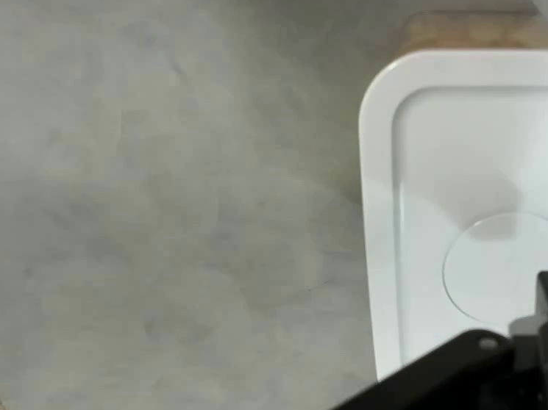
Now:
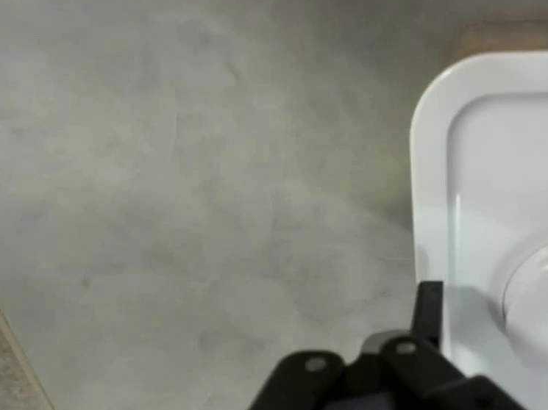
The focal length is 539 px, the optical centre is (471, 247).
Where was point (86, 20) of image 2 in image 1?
[25, 15]
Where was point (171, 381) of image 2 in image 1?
[119, 366]
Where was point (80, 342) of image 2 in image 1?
[23, 330]
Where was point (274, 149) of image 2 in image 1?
[220, 144]
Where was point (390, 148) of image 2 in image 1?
[334, 145]
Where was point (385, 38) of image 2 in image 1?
[327, 43]
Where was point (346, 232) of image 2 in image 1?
[291, 223]
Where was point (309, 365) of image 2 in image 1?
on the gripper
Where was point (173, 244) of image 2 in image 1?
[118, 234]
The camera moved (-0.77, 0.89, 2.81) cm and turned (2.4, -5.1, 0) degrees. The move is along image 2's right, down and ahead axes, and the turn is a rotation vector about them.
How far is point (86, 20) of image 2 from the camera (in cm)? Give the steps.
Same point in image 1: (25, 15)
Lens distortion: small
With the camera's turn undone = (25, 15) rotated by (-2.4, 5.1, 0) degrees = (107, 55)
Shift in y = 55 - 20 = 35 px
Pixels from centre = 55 - 247 = -192 px
Depth = (focal length × move down - pixels from centre × move ahead) / shift = (539 × 0.89 - (-192) × 2.81) / 35 = (479.71 - (-539.52)) / 35 = 1019.23 / 35 = 29.1 cm
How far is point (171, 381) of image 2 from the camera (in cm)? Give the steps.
Same point in image 1: (119, 366)
Lens distortion: small
With the camera's turn undone = (119, 366) rotated by (-2.4, 5.1, 0) degrees = (181, 383)
Shift in x = 181 - 171 = 10 px
Pixels from centre = 181 - 471 = -290 px
Depth = (focal length × move right - pixels from centre × move ahead) / shift = (539 × (-0.77) - (-290) × 2.81) / 10 = (-415.03 - (-814.9)) / 10 = 399.87 / 10 = 40.0 cm
